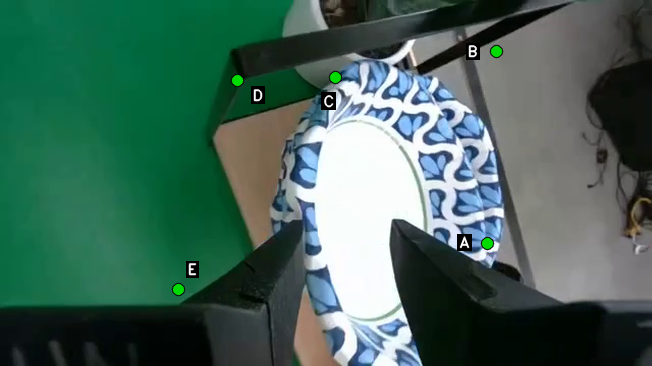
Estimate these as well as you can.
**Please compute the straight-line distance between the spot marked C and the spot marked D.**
It comes to 17.7 cm.

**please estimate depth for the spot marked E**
I'd say 25.7 cm.

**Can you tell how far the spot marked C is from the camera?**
About 26.4 cm.

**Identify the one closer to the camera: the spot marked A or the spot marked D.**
It looks like the spot marked D is nearer.

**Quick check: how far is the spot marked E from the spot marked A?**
Close to 22.8 cm.

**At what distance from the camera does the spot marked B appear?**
The spot marked B sits about 159.5 cm away.

